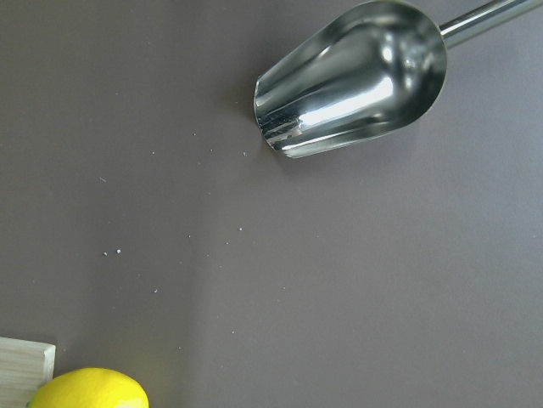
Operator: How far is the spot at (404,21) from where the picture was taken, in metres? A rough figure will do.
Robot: 0.30 m.
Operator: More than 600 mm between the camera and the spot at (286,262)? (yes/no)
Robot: No.
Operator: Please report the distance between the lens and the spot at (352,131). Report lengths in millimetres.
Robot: 315 mm.
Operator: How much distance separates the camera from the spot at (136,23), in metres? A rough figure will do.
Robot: 0.33 m.
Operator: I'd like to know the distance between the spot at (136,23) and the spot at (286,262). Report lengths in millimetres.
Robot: 237 mm.
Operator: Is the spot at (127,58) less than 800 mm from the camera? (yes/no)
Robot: Yes.
